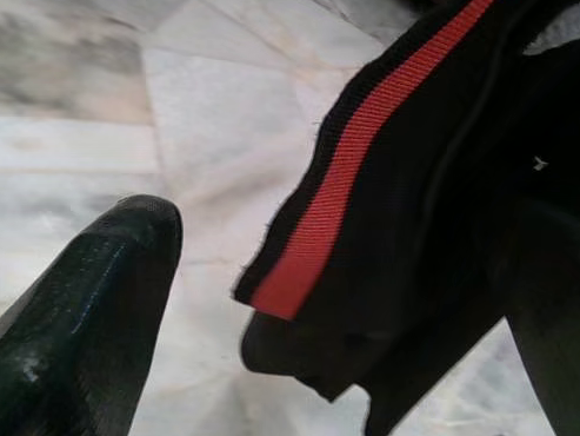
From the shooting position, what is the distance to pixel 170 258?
90 millimetres

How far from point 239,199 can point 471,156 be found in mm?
779

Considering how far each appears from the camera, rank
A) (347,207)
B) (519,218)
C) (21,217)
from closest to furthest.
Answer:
(519,218)
(347,207)
(21,217)

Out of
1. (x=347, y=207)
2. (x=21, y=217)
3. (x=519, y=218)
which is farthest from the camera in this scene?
(x=21, y=217)

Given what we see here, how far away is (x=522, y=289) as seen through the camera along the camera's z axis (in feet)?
0.28

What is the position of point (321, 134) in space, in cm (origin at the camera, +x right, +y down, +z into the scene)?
(0.7, -1.7, 9.9)

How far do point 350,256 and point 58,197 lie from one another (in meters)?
0.79

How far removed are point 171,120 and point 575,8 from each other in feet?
2.90

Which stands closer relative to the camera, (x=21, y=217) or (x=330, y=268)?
(x=330, y=268)

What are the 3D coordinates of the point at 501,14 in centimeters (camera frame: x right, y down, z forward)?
(4.2, -4.1, 9.2)

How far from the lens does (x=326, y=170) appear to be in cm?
10.1

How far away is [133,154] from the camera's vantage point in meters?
0.86

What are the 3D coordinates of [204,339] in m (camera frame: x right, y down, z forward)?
(-0.131, 0.185, 0.746)

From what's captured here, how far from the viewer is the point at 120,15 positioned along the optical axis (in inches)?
40.37

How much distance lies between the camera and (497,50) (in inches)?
3.64

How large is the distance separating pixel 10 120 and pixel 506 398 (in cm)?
98.5

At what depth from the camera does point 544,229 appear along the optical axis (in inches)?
3.17

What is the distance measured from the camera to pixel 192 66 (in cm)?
100.2

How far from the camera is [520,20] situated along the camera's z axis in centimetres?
9.3

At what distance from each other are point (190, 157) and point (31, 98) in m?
0.31

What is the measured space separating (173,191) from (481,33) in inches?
31.34

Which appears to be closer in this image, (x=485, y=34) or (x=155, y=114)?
(x=485, y=34)

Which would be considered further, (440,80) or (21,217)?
(21,217)
